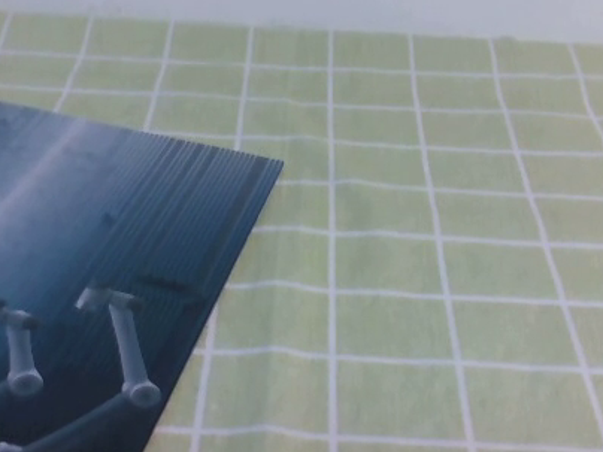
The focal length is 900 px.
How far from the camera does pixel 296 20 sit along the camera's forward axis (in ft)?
1.882

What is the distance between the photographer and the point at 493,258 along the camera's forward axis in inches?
15.50

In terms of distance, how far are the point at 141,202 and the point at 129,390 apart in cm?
11.6

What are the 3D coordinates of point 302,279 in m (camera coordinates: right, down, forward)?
(0.000, 0.022, 0.374)

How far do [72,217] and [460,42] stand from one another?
0.283m

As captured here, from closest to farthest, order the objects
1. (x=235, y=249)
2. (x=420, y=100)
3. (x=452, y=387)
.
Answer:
1. (x=452, y=387)
2. (x=235, y=249)
3. (x=420, y=100)

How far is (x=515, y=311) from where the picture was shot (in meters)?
0.366

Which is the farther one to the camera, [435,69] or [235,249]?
[435,69]

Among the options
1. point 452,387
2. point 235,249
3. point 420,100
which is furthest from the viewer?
point 420,100

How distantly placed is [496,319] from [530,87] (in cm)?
20.9

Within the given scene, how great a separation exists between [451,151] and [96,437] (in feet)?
0.807

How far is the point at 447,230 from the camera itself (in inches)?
16.11

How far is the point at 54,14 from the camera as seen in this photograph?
564 millimetres

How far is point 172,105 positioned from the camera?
1.589 feet

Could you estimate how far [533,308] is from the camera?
0.368 metres

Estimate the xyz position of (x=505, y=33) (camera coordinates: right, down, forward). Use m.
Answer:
(0.126, -0.119, 0.576)

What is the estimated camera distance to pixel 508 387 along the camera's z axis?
1.083 feet

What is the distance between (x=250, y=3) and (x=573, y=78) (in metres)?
0.199

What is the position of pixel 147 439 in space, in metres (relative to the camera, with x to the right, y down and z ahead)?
(-0.052, 0.071, 0.299)

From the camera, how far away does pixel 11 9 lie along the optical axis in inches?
22.35

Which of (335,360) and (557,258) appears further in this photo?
(557,258)

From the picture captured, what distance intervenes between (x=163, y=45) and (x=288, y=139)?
121 millimetres

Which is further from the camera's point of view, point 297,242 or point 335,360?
point 297,242
